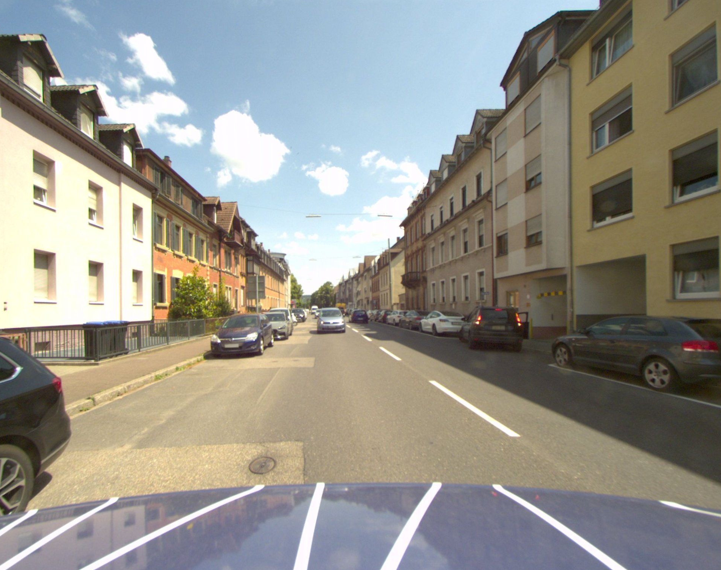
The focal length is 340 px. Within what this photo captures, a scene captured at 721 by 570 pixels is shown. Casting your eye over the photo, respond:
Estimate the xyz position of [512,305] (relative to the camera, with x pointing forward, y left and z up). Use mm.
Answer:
(20039, -8175, -1185)

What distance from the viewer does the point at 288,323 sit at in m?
18.4

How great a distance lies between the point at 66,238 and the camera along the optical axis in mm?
11104

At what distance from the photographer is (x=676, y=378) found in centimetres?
658

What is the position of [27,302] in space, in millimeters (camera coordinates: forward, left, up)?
(9330, 10175, -501)

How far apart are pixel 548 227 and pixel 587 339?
27.4ft

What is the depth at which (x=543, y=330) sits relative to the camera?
17.7 meters

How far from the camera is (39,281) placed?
33.4ft

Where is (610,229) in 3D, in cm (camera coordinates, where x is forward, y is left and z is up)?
(1339, -859, 189)

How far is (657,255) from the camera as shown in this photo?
11668 mm

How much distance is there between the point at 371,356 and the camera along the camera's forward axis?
1165 centimetres

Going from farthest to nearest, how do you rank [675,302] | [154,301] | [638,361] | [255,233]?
[255,233] > [154,301] > [675,302] > [638,361]

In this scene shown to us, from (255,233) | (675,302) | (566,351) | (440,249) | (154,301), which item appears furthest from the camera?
(255,233)

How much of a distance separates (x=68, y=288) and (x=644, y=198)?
1933 centimetres

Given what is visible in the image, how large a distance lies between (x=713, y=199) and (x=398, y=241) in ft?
176

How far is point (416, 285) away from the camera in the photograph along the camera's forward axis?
3723 centimetres

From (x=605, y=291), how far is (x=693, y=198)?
194 inches

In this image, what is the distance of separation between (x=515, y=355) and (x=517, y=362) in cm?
190

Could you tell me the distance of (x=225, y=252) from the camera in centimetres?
2952

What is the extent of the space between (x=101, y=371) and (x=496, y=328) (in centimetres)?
1235

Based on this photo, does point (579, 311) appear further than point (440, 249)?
No

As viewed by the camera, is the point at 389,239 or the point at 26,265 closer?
the point at 26,265

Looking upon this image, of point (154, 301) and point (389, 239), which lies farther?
point (389, 239)
